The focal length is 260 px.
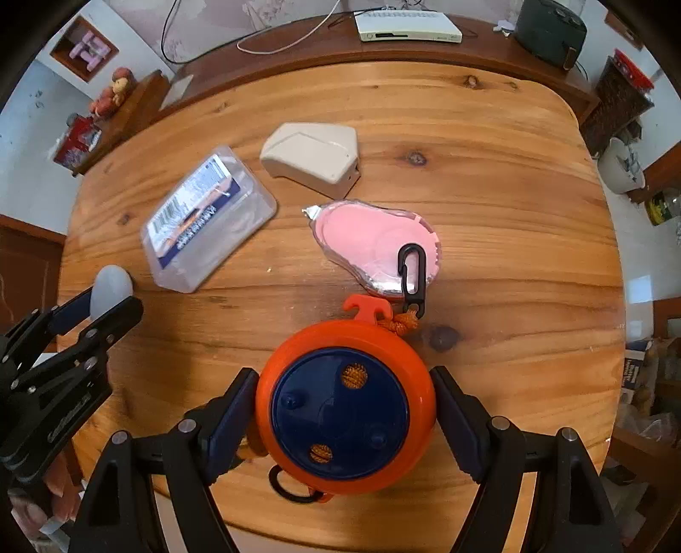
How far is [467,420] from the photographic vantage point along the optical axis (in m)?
0.07

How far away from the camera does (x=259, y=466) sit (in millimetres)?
144

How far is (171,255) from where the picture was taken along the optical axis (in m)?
0.13

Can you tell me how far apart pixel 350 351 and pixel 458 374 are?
0.249 ft

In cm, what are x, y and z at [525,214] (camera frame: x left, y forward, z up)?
(-11.7, 13.4, 5.6)

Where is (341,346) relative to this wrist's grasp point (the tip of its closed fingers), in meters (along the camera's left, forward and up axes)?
(0.002, -0.033, 0.020)

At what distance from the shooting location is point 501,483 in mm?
46

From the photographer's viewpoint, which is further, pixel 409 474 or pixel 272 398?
pixel 409 474

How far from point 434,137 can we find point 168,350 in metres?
0.24

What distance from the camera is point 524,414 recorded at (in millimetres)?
123

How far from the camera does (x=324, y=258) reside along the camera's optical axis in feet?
0.49

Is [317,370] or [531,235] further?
[531,235]

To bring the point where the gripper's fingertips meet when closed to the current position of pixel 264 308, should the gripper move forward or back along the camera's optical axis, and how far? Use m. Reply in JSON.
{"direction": "forward", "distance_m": 0.024}

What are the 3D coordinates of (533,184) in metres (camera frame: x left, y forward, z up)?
(-0.131, 0.134, 0.081)

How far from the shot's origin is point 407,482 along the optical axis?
130mm

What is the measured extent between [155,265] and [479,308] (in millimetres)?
195

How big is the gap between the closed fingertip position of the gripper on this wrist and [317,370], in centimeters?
3.8

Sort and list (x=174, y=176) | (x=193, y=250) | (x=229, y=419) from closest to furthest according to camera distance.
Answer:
(x=229, y=419) < (x=193, y=250) < (x=174, y=176)

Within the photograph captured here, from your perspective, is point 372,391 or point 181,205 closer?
point 372,391

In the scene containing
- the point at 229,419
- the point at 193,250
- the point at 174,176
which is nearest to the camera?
the point at 229,419

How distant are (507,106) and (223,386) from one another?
12.06 inches

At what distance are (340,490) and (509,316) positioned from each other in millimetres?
127

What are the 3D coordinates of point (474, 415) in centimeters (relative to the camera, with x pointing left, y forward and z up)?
(-4.4, 7.5, -3.9)

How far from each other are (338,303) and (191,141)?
208mm

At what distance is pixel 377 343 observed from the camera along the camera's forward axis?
3.72 inches

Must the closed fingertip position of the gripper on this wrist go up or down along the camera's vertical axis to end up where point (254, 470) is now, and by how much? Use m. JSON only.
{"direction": "down", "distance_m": 0.079}

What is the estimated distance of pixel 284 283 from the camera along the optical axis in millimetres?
152
